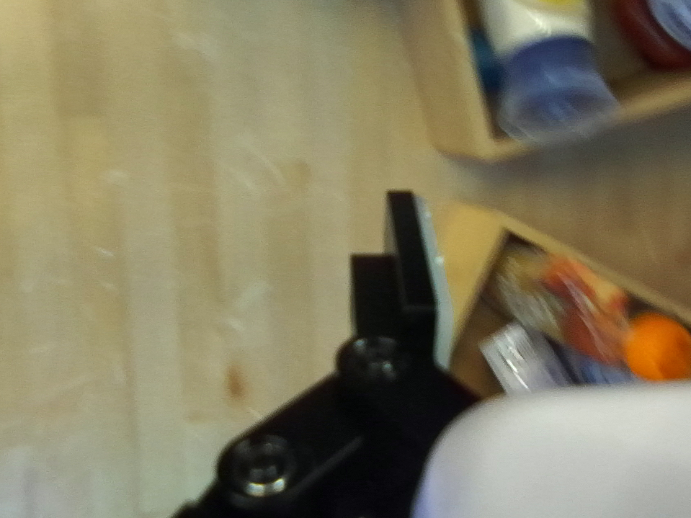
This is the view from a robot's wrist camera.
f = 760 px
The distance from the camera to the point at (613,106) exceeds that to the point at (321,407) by 0.300 m.
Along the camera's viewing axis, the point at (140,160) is 0.425 m out.
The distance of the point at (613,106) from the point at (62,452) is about 0.368 m.
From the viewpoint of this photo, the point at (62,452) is 0.447 m away.
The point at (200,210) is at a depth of 0.443 m.
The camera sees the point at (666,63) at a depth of 0.454 m.
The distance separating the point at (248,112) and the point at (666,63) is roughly 0.254 m.
